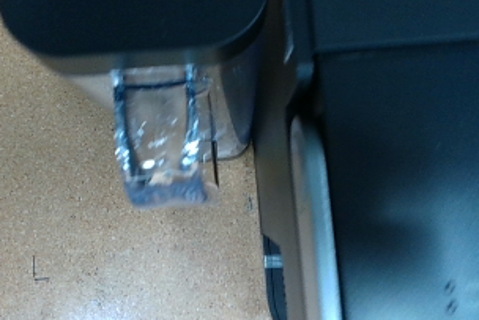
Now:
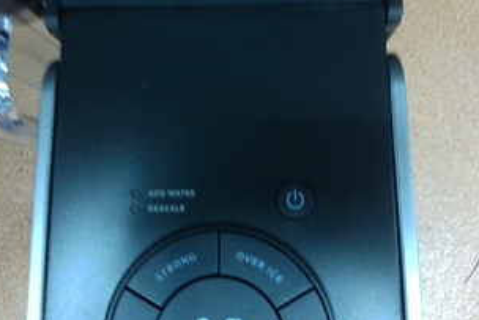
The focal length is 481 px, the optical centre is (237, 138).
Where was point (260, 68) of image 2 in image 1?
out of view
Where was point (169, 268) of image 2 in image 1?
out of view
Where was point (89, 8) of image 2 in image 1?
[351, 51]
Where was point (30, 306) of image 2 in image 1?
out of view
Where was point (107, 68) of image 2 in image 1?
[388, 123]
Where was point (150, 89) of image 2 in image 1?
[446, 144]
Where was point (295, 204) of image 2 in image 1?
out of view
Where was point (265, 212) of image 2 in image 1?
out of view
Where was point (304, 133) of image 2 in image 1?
out of view
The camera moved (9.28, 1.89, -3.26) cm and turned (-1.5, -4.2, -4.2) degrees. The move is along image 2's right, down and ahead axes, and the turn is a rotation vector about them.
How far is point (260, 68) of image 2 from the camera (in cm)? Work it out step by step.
In image 1: out of view, so can't triangulate
Estimated depth: about 15.6 cm
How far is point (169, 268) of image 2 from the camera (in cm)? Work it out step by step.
In image 1: out of view, so can't triangulate
Estimated depth: about 14.6 cm
